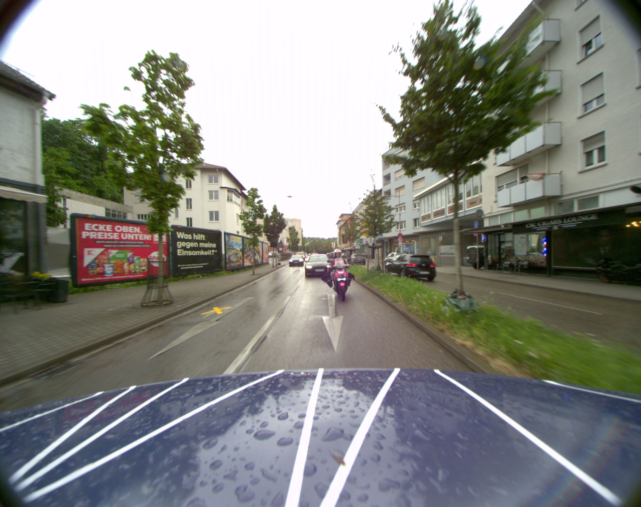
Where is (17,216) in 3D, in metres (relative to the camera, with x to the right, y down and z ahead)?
(-10.10, -1.30, 7.47)

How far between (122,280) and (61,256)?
217cm

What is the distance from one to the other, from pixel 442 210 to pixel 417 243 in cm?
888

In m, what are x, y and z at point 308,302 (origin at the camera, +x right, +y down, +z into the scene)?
(-0.46, 1.60, 7.70)

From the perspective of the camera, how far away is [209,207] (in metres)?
44.1

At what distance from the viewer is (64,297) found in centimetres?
715

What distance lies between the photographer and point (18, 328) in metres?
5.24

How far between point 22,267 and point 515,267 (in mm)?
24554

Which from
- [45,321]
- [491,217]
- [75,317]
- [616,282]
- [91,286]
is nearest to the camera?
[45,321]

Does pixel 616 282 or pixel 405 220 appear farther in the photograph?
pixel 405 220

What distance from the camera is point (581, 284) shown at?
35.1ft

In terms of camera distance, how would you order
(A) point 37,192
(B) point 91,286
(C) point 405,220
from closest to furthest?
(A) point 37,192 < (B) point 91,286 < (C) point 405,220

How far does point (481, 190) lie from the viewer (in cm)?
1909

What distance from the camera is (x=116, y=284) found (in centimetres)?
974

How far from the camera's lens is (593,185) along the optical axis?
1099 centimetres

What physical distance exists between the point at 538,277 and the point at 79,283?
2300 centimetres

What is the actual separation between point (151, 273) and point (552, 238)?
2186cm

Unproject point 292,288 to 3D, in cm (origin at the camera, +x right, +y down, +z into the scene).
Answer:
(-143, 159, 1106)

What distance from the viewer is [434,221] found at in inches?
1038

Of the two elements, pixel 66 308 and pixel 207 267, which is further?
pixel 207 267

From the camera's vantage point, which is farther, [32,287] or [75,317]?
[32,287]

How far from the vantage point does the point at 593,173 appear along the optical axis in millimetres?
10954

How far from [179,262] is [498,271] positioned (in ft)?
71.8
